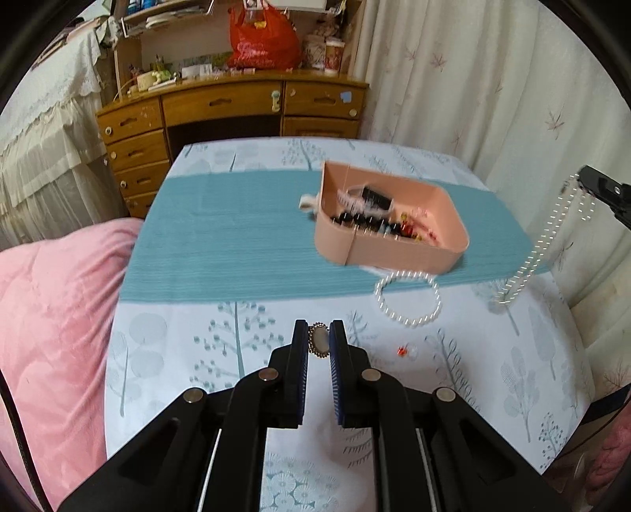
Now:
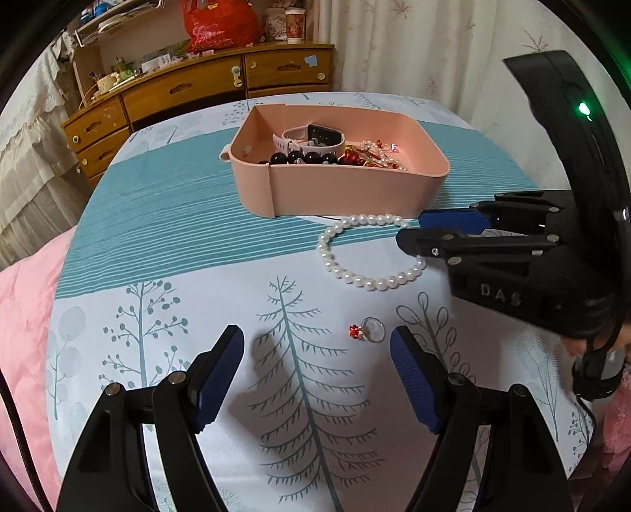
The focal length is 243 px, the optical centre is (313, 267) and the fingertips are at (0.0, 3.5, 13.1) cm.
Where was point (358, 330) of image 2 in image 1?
[403, 350]
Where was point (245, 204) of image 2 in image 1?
[321, 252]
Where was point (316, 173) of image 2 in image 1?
[384, 242]
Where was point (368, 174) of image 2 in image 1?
[417, 246]
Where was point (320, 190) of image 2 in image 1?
[382, 252]
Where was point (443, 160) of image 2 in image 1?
[465, 236]
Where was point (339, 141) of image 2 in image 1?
[389, 205]
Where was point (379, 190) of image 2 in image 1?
[420, 256]
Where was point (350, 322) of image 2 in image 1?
[398, 346]
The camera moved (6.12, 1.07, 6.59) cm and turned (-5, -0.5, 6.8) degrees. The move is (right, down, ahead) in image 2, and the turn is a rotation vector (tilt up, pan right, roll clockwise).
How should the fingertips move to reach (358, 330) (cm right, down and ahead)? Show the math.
Match in image 1: (403, 350)
Lens distortion: too large to triangulate
Estimated depth ≈ 12.9 cm
Right of the camera ≈ 2.5 cm
Down from the camera ≈ 3.5 cm
Offset = (right, down, depth) − fingertips = (2.5, 3.5, 12.9) − (0.0, 3.5, 13.1) = (2.5, 0.0, -0.2) cm
Would closing now pinch that exact spot? maybe
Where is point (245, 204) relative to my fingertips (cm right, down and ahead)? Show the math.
Match in image 1: (321, 252)
Lens distortion: small
With the camera's turn undone = (321, 252) rotated by (5, 0.5, -6.8) degrees = (320, 230)
Parallax in x = 320 − 245 = 75 px
Pixels from centre = 320 − 313 = 7 px
Depth = (focal length × move right − pixels from centre × move ahead) ÷ parallax = (243 × 6.12 − 7 × 6.59) ÷ 75 = (1487.16 − 46.13) ÷ 75 = 1441.03 ÷ 75 = 19.2 cm
Right of the camera ≈ -5.7 cm
Down from the camera ≈ -5.3 cm
Offset = (right, down, depth) − fingertips = (-5.7, -5.3, 19.2) − (0.0, 3.5, 13.1) = (-5.7, -8.8, 6.1) cm
Would closing now pinch that exact spot? no
